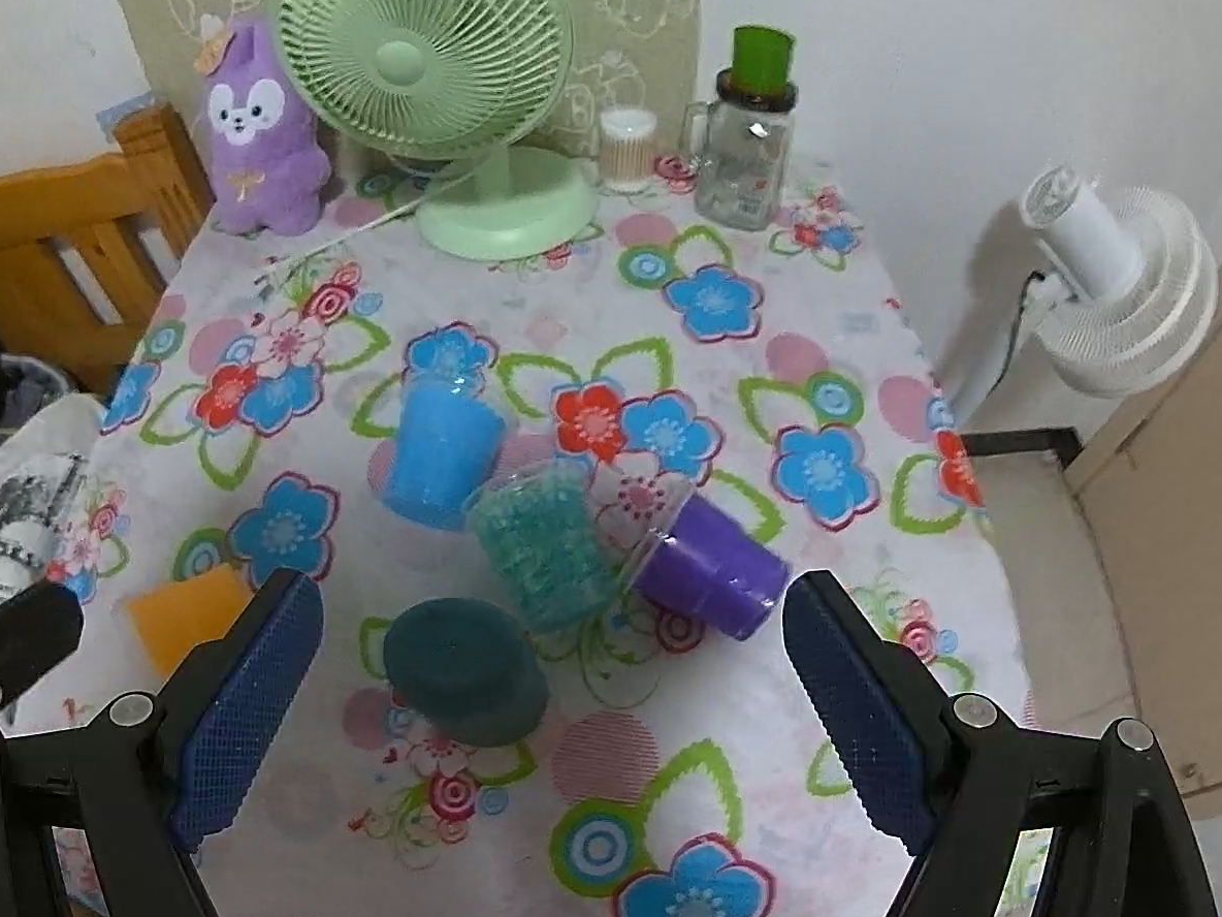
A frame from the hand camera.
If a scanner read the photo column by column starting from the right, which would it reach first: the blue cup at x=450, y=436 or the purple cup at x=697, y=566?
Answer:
the purple cup
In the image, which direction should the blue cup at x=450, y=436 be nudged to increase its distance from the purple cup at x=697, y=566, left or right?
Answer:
left
